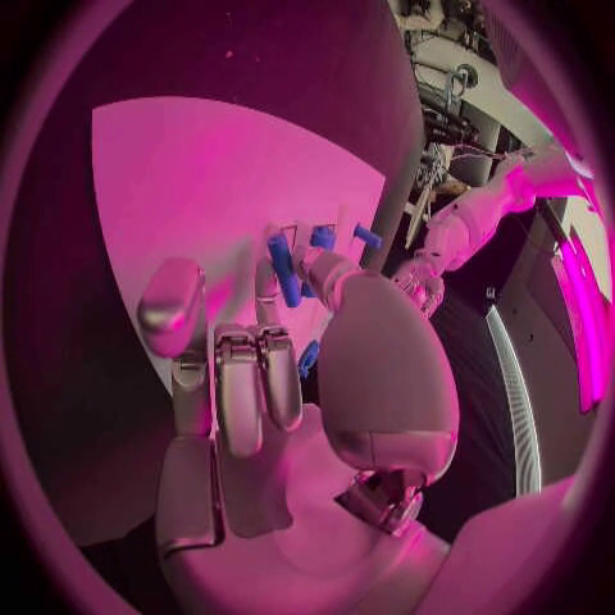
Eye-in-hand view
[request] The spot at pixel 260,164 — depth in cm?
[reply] 10.1 centimeters
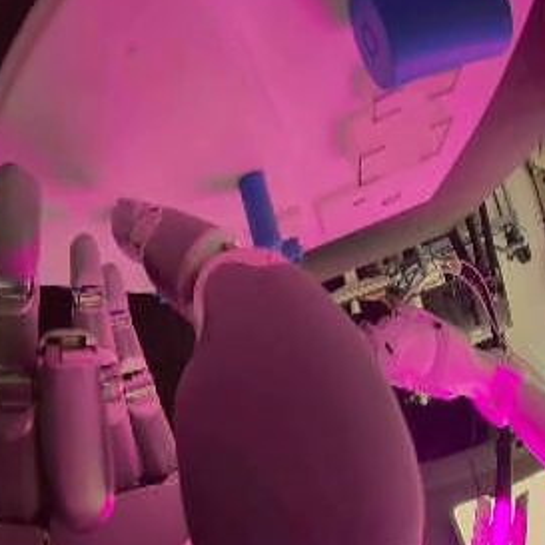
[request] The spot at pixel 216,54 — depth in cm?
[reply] 9.1 centimeters
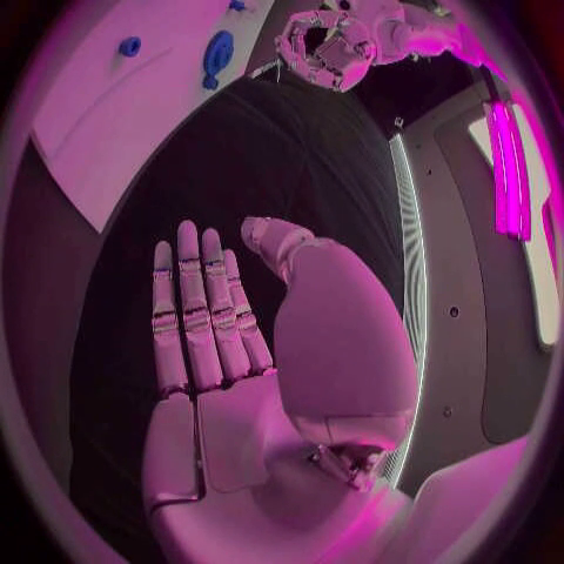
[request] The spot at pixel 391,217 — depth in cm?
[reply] 135.9 centimeters
